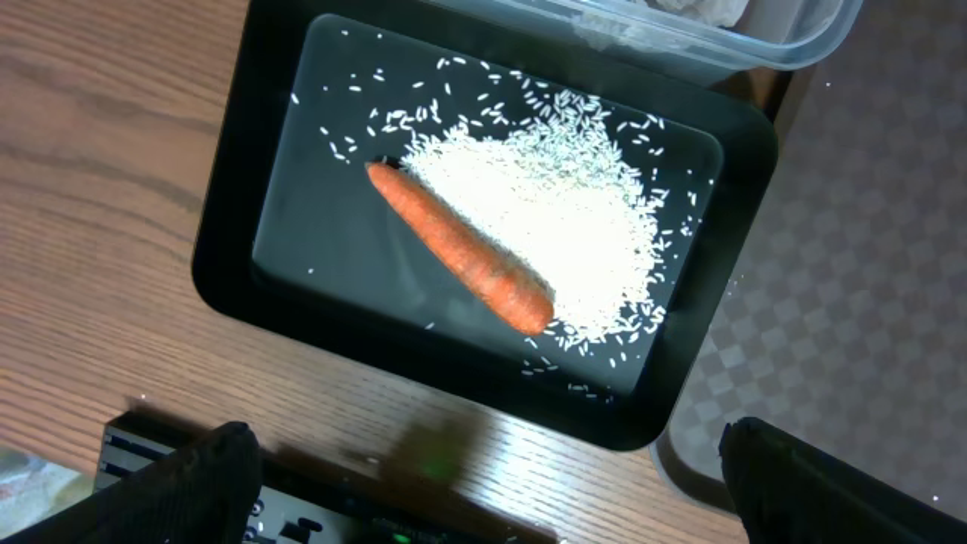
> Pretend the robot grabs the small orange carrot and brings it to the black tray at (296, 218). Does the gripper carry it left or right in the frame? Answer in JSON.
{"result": "left"}
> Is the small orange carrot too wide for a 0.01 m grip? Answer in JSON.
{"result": true}
